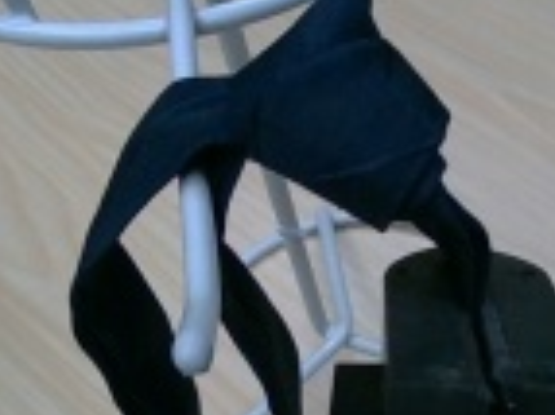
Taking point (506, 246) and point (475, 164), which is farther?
point (475, 164)

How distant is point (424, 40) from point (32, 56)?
0.631ft

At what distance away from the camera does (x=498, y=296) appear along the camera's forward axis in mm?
96

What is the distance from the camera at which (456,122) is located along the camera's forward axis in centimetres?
36.5

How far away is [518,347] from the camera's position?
0.083m

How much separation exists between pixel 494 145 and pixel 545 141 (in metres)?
0.021

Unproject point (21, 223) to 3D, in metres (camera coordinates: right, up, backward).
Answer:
(-0.108, -0.007, -0.376)

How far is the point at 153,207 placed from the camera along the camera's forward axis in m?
0.368

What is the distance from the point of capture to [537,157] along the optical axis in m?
0.346

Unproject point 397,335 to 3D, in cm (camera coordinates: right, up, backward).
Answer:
(1.3, -1.4, -8.8)

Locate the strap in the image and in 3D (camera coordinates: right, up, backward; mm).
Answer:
[312,110], at (4, 10, -87)

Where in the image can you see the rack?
[184,17]

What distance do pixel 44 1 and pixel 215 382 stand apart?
245mm

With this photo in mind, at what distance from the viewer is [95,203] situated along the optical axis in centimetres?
37.5

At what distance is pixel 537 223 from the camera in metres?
0.327

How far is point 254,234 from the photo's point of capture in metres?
0.350

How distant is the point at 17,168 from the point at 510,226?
219 mm
